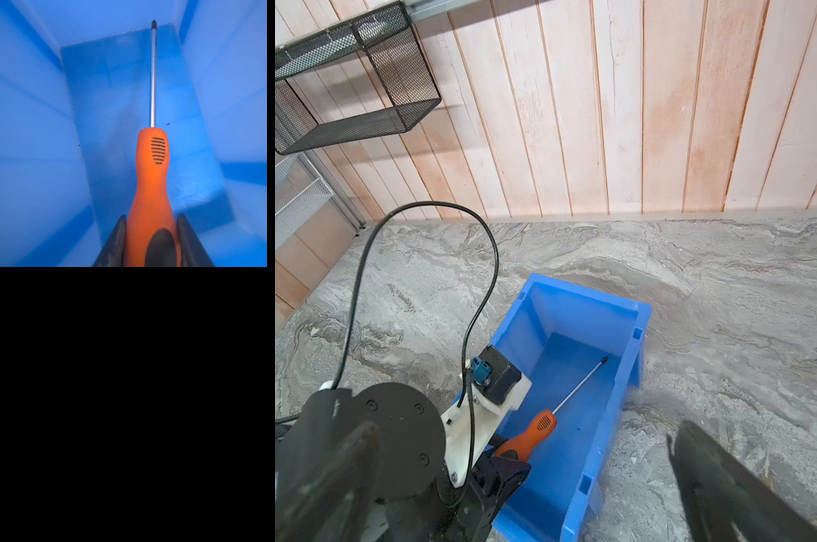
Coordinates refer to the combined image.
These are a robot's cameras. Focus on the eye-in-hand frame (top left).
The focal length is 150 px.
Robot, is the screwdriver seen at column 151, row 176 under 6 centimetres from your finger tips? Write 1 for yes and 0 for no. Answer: 1
